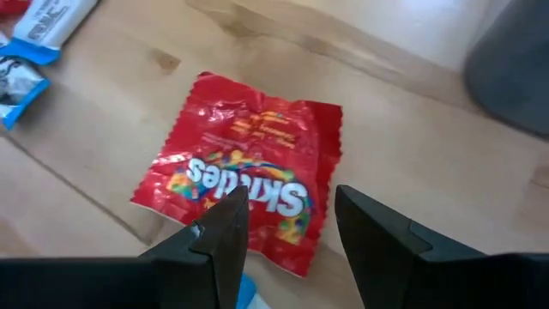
Operator: how far to the red packet @ 252,140 from the fingertips
No need to be exact. Tell me briefly.
Robot: Close to 37 mm.
